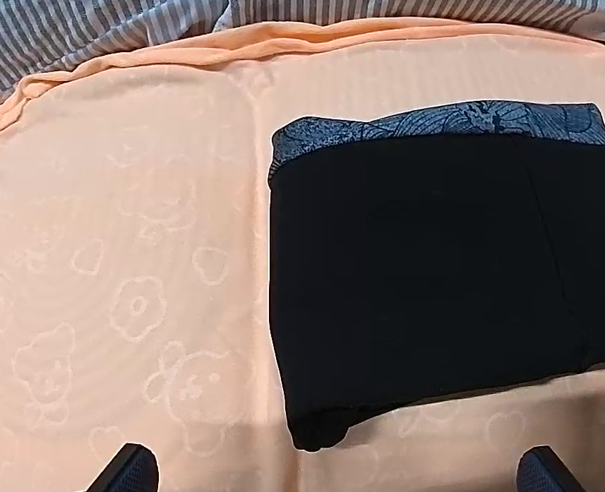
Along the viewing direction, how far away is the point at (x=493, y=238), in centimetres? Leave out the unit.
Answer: 24.5
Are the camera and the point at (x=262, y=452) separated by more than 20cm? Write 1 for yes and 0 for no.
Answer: 1
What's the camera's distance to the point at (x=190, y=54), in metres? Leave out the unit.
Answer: 0.388
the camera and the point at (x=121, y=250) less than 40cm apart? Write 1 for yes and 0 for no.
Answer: 1
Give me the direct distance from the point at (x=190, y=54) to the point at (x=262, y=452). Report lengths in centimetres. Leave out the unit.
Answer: 35.9
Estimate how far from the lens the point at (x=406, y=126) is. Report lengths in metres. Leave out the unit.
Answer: 0.278
